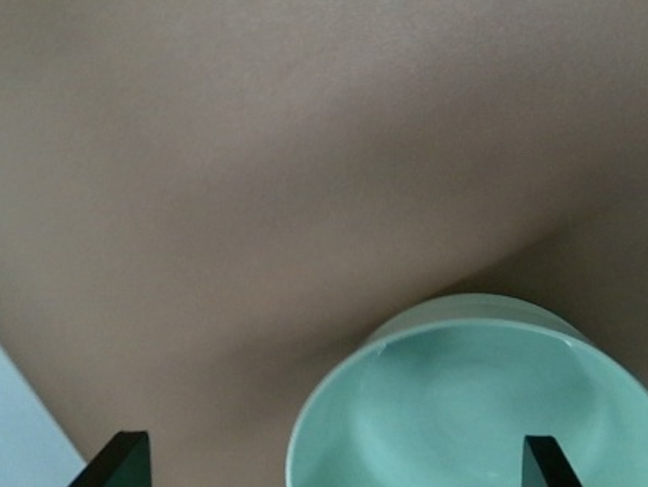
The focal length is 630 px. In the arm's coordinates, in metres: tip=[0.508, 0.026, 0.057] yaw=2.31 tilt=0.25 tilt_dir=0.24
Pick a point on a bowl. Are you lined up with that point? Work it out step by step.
Bowl: at (489, 453)
Where the gripper would land: (370, 332)
Error right in the picture ≈ 0.043 m
Error up in the picture ≈ -0.047 m
Picture right, in the arm's axes = (cos(yaw), sin(yaw)) = (cos(2.31), sin(2.31)) = (-0.674, 0.739)
Picture up, in the arm's axes = (-sin(yaw), cos(yaw)) = (-0.739, -0.674)
Move = error right * picture right + error up * picture up = 0.043 * (-0.674, 0.739) + (-0.047) * (-0.739, -0.674) = (0.006, 0.063) m
Goal = tip + move = (0.508, 0.026) + (0.006, 0.063) = (0.514, 0.089) m
Length of the move = sqrt(0.006^2 + 0.063^2) = 0.063 m
Lined up (within 0.02 m)? 0.063 >= 0.02, so no
